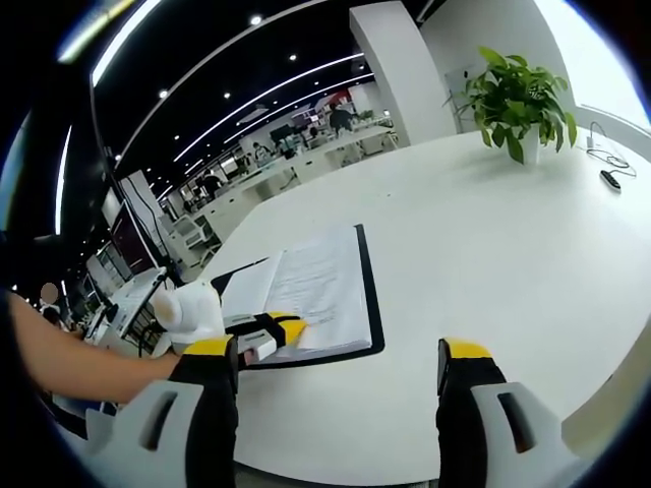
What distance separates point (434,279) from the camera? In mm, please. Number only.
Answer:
280
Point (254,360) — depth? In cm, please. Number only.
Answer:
21.4
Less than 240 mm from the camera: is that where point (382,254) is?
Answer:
Nope.
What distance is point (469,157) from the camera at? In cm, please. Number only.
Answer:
59.8
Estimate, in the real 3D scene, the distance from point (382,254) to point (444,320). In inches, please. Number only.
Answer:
6.9
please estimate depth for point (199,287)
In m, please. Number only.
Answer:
0.187
